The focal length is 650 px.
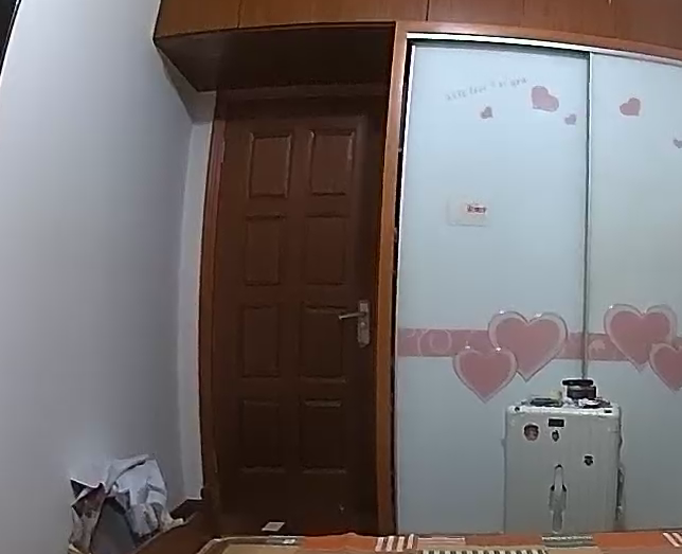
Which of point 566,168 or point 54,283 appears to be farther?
point 566,168

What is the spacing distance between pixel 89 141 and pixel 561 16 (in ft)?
5.85

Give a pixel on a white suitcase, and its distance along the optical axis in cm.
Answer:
[561,465], 183.1 cm

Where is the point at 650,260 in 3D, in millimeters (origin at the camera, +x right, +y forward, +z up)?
(1128, 2223, 92)

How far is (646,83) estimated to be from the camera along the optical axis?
2299 millimetres

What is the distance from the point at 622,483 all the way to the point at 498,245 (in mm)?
998

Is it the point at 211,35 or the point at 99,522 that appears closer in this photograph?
the point at 99,522

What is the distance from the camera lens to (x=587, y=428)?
182.0 centimetres

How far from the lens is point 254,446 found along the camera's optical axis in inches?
116.57

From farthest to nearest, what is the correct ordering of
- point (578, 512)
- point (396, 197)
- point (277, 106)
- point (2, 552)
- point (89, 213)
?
point (277, 106) > point (396, 197) > point (89, 213) > point (578, 512) > point (2, 552)

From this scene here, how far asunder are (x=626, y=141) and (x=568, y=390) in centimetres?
100.7

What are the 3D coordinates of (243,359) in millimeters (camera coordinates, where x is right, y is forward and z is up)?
(-462, 3013, -363)

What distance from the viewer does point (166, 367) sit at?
9.439ft

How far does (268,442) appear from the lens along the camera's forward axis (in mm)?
2952

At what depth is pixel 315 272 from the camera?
3002mm

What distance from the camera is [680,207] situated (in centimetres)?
222.6

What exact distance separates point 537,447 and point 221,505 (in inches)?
67.25

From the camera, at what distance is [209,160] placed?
3.13 m
